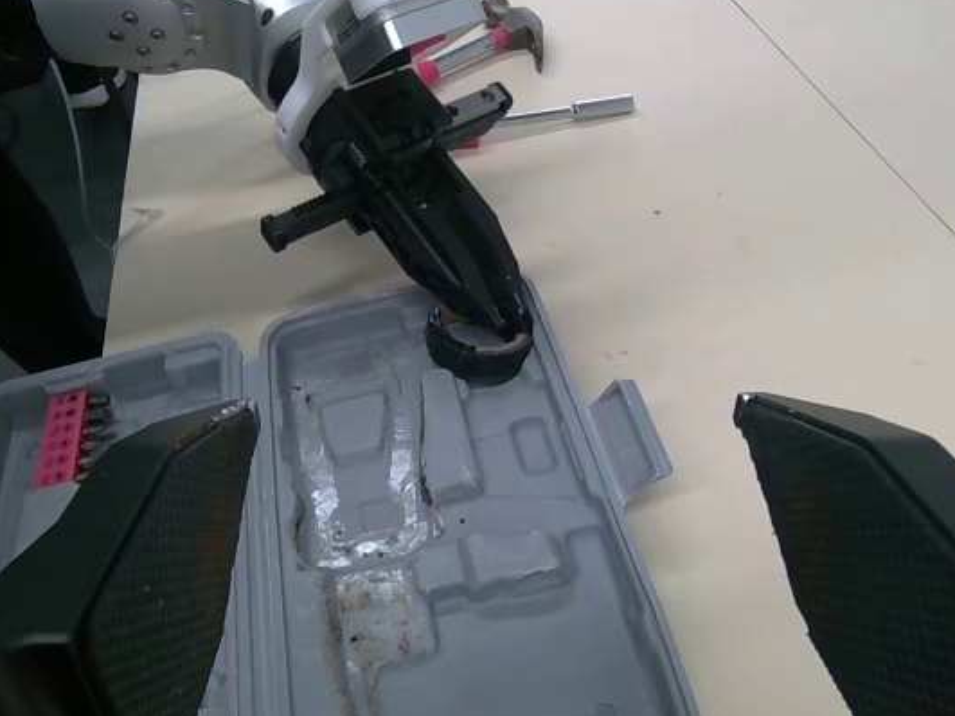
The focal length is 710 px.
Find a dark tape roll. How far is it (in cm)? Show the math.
Location: (481, 364)
Edge pixels: (426, 336), (521, 364)
Span in pixels = √((521 - 426)² + (364 - 336)²) = 99 px
True span ≈ 4.0 cm
Depth = focal length × true span / span in pixels = 710 × 4.0 / 99 = 28.7 cm
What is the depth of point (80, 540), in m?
0.063
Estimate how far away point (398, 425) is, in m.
0.279
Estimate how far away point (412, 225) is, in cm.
27.4
